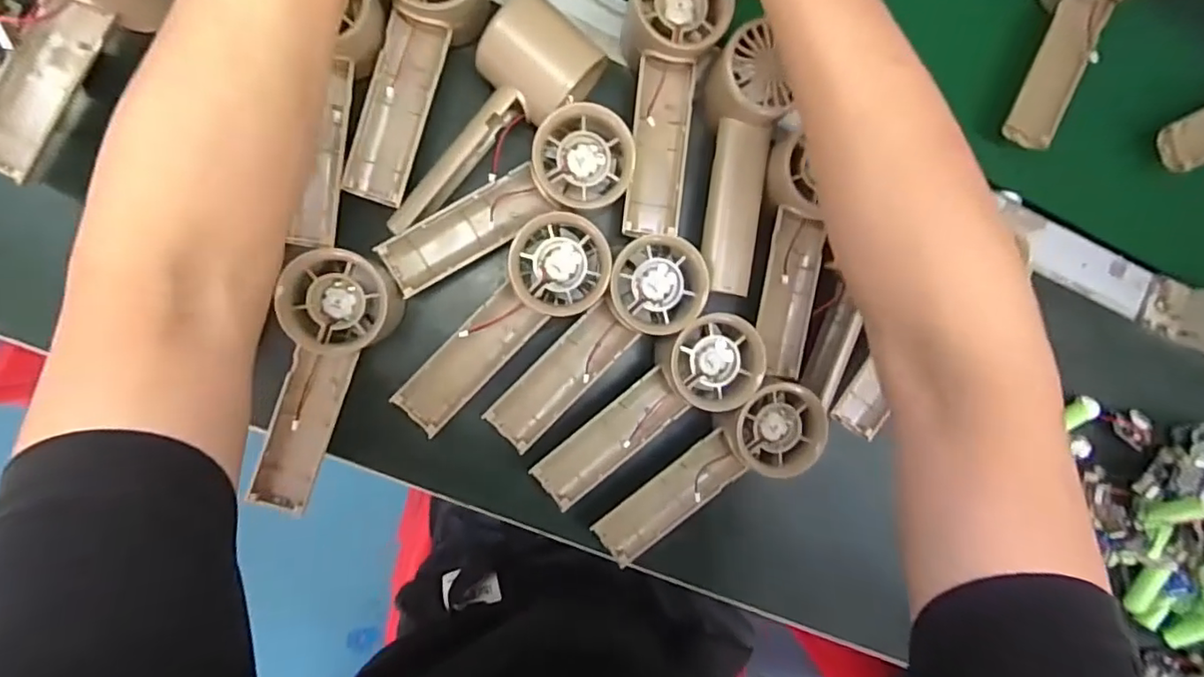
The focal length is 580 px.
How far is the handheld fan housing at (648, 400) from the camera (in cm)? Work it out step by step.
Endpoints: (532, 476), (759, 336)
Actual size ≈ 16.5 cm
Size in pixels = √((759 - 532)² + (476 - 336)²) = 267 px
Distance from the camera = focal length · actual size / size in pixels = 580 · 16.5 / 267 = 35.8 cm
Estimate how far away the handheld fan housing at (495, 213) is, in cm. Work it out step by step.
Endpoints: (401, 295), (625, 124)
Actual size ≈ 16.2 cm
Size in pixels = √((625 - 401)² + (295 - 124)²) = 282 px
Distance from the camera = focal length · actual size / size in pixels = 580 · 16.2 / 282 = 33.3 cm
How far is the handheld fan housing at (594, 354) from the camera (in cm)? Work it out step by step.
Endpoints: (695, 247), (504, 438)
Actual size ≈ 16.4 cm
Size in pixels = √((695 - 504)² + (438 - 247)²) = 270 px
Distance from the camera = focal length · actual size / size in pixels = 580 · 16.4 / 270 = 35.2 cm
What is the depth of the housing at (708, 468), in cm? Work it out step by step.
Endpoints: (613, 555), (821, 402)
Actual size ≈ 16.4 cm
Size in pixels = √((821 - 613)² + (555 - 402)²) = 258 px
Distance from the camera = focal length · actual size / size in pixels = 580 · 16.4 / 258 = 36.9 cm
